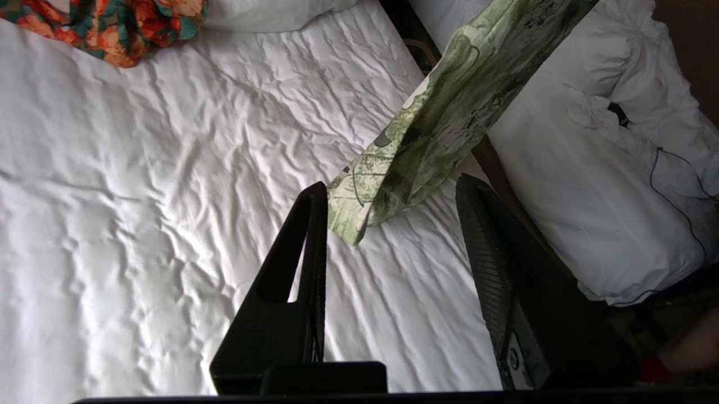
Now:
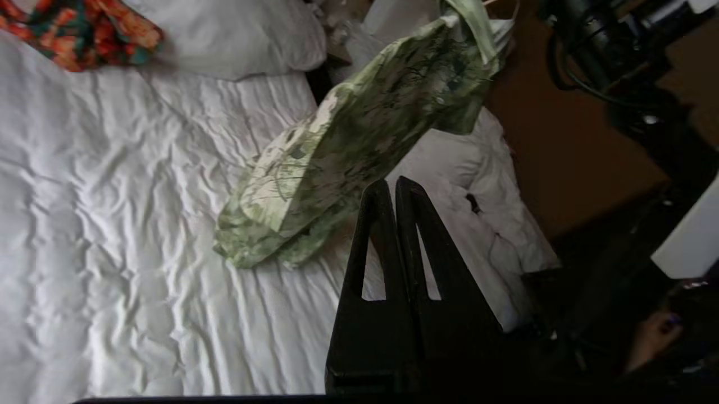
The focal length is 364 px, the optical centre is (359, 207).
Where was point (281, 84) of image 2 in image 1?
[353, 18]
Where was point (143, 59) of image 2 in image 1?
[192, 31]
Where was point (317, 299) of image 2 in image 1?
[445, 281]
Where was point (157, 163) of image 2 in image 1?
[233, 152]
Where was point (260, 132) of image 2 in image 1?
[340, 85]
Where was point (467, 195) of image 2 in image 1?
[610, 105]
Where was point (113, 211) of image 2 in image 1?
[199, 220]
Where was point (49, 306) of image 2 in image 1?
[155, 345]
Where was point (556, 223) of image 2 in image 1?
out of view
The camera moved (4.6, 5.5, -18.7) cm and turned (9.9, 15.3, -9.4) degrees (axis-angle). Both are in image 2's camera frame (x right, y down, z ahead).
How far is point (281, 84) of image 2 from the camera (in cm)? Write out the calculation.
Same point in image 1: (353, 18)
Lens distortion: small
Without the rotation = (353, 18) rotated by (-9.9, -15.3, 9.4) degrees = (283, 82)
Parallax in x = 283 - 281 = 2 px, too small to triangulate
Depth by eye: about 129.4 cm
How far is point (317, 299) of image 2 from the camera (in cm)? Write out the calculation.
Same point in image 1: (445, 281)
Lens distortion: small
Without the rotation = (445, 281) rotated by (-9.9, -15.3, 9.4) degrees = (329, 353)
Parallax in y = 353 - 299 = 54 px
Pixels from centre = 353 - 207 = 146 px
Depth = (focal length * move down - pixels from centre * move ahead) / parallax = (364 * 5.5 - 146 * (-18.7)) / 54 = (2002 - (-2730.2)) / 54 = 4732.2 / 54 = 87.6 cm
